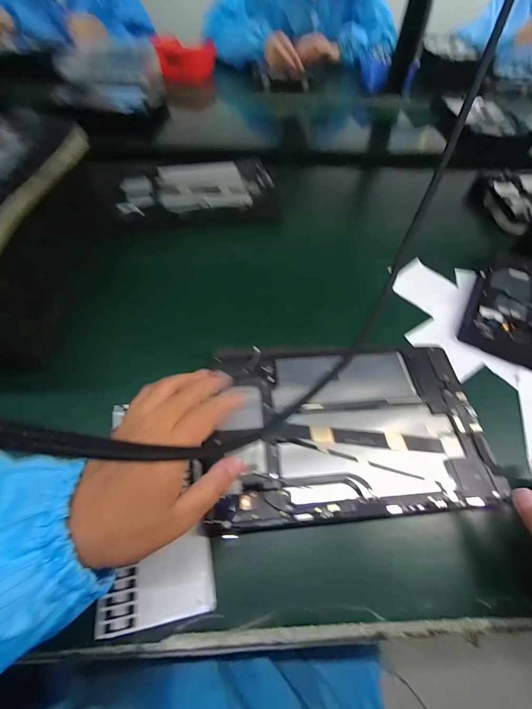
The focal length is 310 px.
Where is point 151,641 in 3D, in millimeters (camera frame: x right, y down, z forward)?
(-74, 185, 200)

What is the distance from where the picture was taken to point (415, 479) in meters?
0.250

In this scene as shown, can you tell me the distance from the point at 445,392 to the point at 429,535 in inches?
4.96

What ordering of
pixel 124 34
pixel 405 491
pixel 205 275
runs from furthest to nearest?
pixel 124 34
pixel 205 275
pixel 405 491

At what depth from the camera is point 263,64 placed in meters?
0.837

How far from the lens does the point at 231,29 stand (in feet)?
2.770

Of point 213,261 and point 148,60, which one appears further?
point 148,60

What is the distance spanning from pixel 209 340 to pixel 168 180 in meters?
0.265

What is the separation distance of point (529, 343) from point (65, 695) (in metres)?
0.546

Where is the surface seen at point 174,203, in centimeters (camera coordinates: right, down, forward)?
(-13.6, -22.3, 45.9)

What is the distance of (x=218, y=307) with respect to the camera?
483mm

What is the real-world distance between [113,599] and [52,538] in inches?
3.51

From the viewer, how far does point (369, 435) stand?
0.267 m

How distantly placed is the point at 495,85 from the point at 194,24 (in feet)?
3.741

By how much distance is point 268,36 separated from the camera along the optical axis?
80.4cm

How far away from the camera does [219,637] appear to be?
7.97 inches

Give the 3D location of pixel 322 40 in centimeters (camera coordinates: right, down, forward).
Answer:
(14.9, -83.6, 82.5)

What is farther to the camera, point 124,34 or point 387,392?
point 124,34

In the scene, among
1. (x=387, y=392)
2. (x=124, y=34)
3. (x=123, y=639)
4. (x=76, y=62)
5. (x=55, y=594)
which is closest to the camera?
(x=55, y=594)

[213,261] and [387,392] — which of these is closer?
[387,392]

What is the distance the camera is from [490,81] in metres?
0.861

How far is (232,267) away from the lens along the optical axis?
0.482 meters

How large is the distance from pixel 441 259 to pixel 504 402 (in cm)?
47.3
